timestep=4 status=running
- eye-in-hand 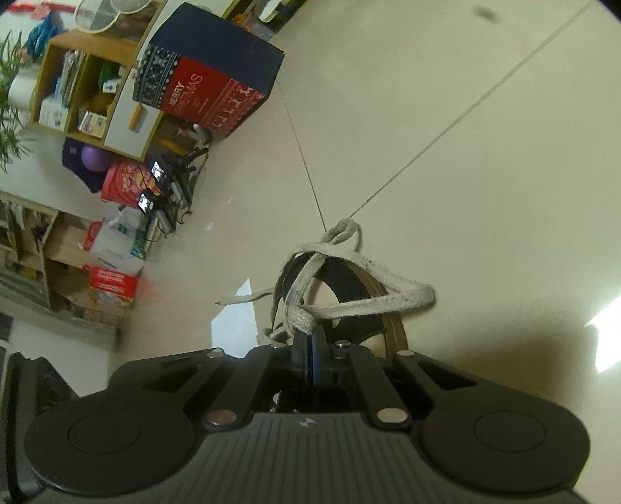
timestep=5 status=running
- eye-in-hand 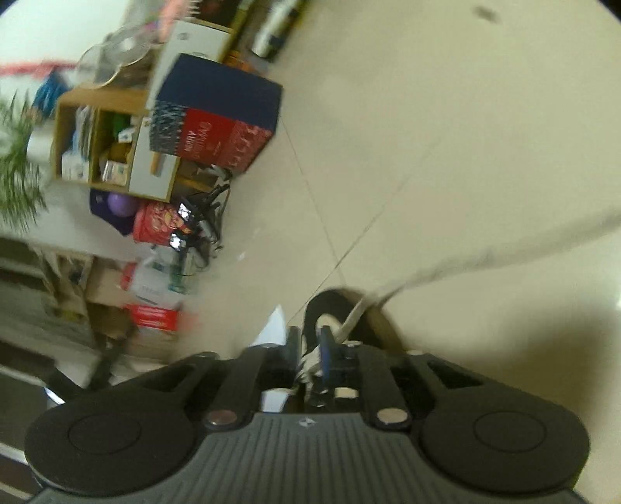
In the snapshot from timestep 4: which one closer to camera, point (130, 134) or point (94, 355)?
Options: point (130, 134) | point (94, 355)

point (130, 134)

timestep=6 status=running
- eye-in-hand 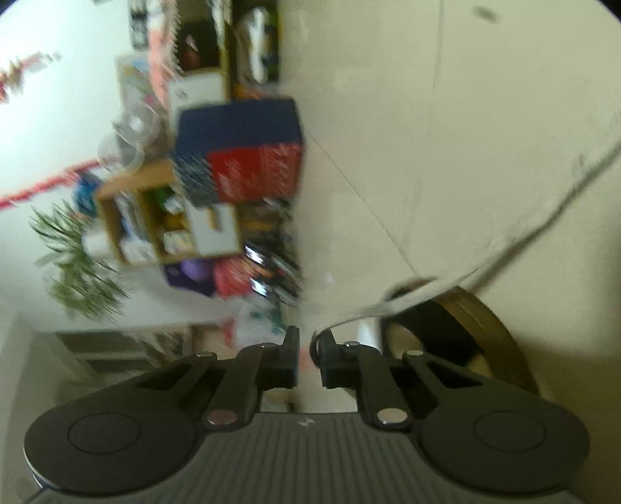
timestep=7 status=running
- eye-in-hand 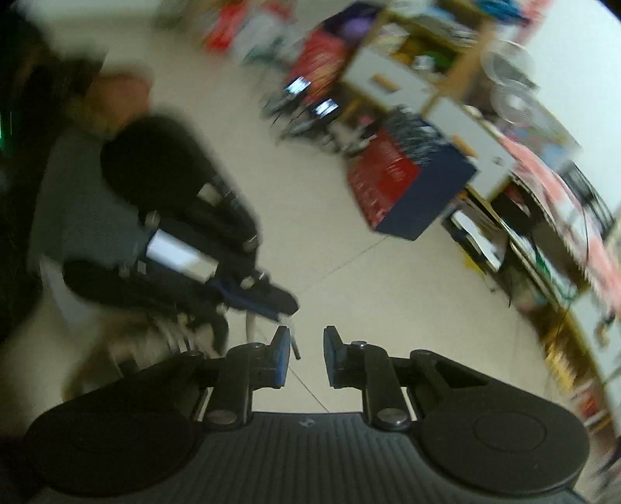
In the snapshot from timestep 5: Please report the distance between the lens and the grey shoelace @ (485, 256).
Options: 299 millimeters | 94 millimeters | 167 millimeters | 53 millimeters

167 millimeters

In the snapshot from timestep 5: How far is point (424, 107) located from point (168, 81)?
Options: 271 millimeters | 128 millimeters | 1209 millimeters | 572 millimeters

572 millimeters

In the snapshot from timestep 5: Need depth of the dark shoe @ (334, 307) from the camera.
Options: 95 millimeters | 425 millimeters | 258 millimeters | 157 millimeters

258 millimeters

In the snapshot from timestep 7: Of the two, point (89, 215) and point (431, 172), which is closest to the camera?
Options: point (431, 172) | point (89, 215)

point (89, 215)

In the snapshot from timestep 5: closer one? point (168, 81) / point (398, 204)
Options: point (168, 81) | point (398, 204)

point (398, 204)

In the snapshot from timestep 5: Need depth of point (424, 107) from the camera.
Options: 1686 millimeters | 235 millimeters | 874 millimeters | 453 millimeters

235 millimeters

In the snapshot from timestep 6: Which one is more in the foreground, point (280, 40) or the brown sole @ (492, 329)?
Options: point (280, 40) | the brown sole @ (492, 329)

the brown sole @ (492, 329)

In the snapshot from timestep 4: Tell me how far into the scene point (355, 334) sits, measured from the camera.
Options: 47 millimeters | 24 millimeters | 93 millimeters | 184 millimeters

184 millimeters

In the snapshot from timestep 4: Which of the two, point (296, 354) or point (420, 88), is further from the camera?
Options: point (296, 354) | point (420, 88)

point (420, 88)

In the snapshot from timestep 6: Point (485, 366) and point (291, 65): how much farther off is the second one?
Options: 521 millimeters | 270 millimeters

521 millimeters

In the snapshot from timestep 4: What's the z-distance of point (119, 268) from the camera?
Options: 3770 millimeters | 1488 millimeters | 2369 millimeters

1488 millimeters

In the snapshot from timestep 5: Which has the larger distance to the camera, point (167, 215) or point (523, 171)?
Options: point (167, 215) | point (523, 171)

point (167, 215)

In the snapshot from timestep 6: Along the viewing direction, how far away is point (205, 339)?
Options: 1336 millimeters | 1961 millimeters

1961 millimeters

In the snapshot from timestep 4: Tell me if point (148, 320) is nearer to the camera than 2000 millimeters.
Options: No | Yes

Yes

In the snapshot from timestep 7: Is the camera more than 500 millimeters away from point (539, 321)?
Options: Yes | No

Yes

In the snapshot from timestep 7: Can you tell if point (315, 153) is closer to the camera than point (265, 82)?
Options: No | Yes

Yes

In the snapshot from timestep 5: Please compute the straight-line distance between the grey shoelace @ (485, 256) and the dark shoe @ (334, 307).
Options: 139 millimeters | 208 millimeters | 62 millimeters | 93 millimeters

139 millimeters

